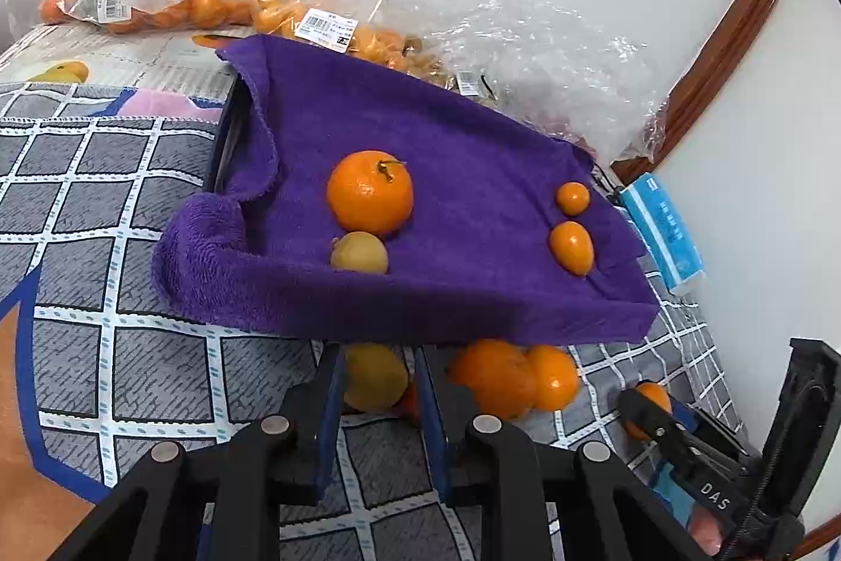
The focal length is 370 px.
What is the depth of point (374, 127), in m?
0.257
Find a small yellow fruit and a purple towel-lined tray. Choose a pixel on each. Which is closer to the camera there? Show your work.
Small yellow fruit: at (359, 253), depth ≈ 15.0 cm
Purple towel-lined tray: at (445, 135), depth ≈ 29.7 cm
Depths: 15.0 < 29.7
Closer: small yellow fruit
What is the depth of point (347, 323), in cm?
13.6
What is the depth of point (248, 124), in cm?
17.4
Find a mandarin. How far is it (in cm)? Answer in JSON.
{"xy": [369, 192], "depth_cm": 16.0}
